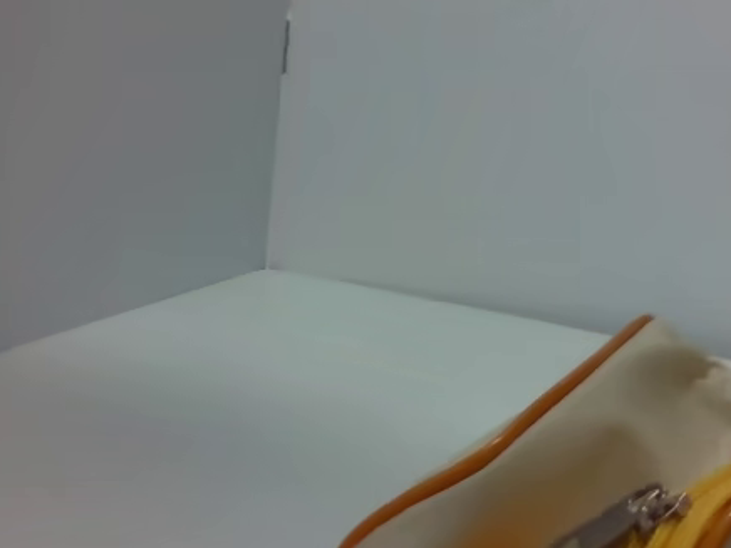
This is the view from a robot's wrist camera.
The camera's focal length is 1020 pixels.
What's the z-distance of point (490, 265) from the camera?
0.838 meters.
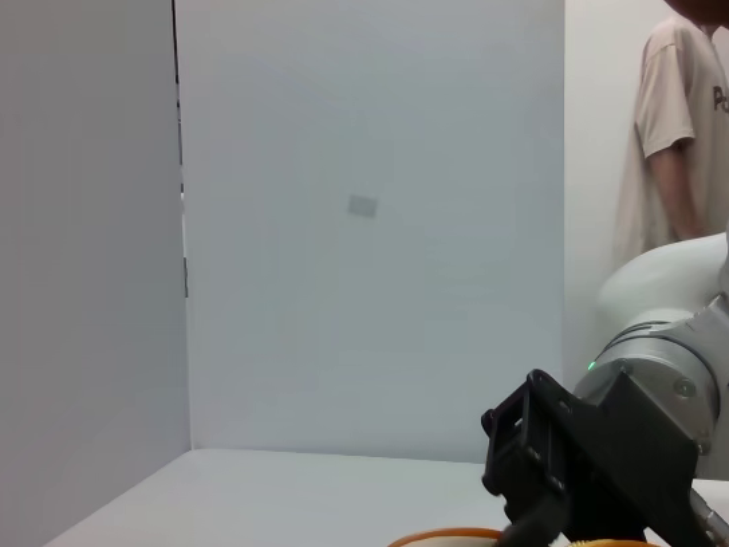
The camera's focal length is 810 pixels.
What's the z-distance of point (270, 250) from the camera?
0.878 meters.
